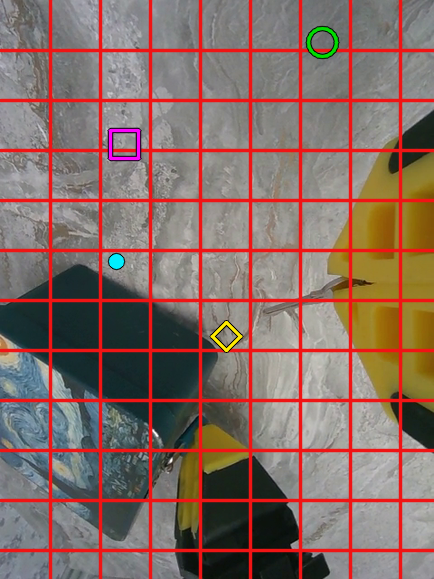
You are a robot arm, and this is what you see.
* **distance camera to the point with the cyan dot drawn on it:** 0.241 m
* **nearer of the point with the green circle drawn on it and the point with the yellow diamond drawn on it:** The point with the green circle drawn on it
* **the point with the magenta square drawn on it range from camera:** 0.194 m
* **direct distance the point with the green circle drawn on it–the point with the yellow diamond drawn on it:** 0.179 m
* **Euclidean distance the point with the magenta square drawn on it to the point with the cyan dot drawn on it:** 0.079 m
